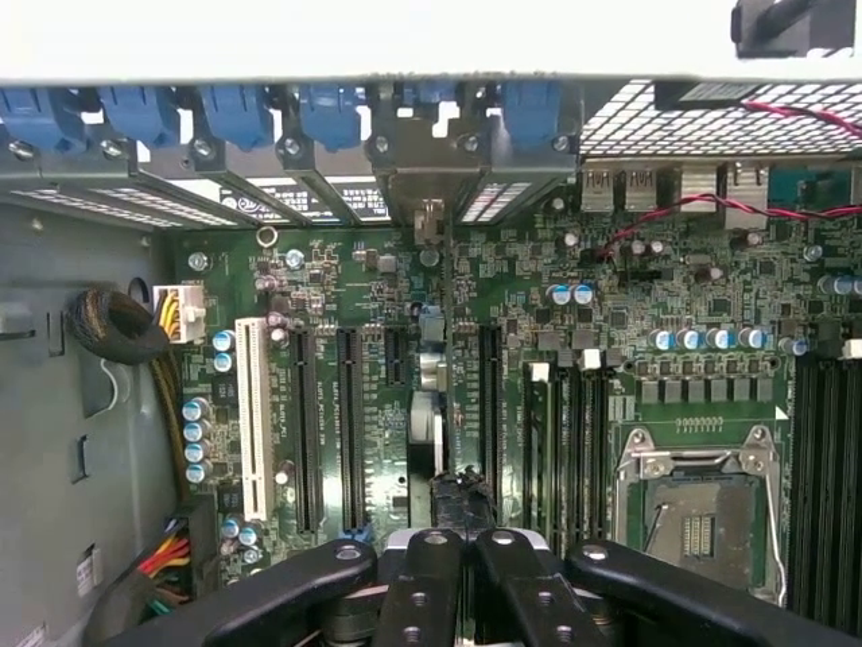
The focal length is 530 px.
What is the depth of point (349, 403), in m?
0.234
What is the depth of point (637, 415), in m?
0.237
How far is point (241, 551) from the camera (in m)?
0.237
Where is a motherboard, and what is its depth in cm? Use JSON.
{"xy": [614, 391], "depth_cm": 23.6}
